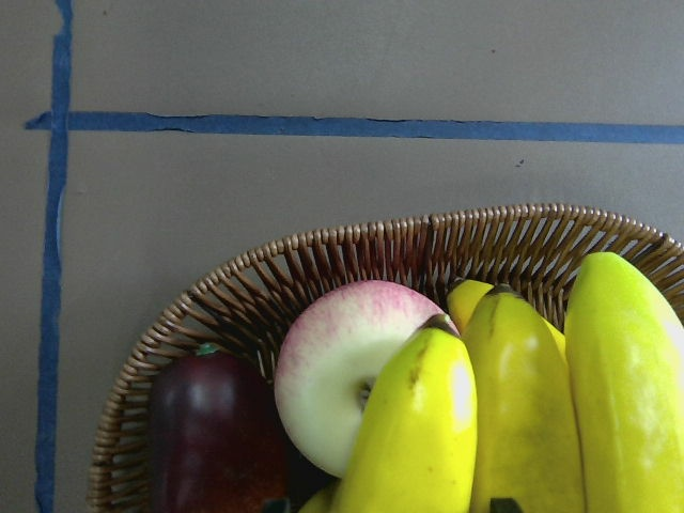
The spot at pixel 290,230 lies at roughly 25.7 centimetres from the camera.
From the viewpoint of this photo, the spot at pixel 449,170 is 26.2 centimetres away.
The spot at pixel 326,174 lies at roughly 26.0 centimetres from the camera.
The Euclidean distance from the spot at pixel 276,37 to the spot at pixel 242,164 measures 7.0 centimetres.
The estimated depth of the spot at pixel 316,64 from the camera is 26.2 centimetres.
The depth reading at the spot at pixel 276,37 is 26.1 centimetres.
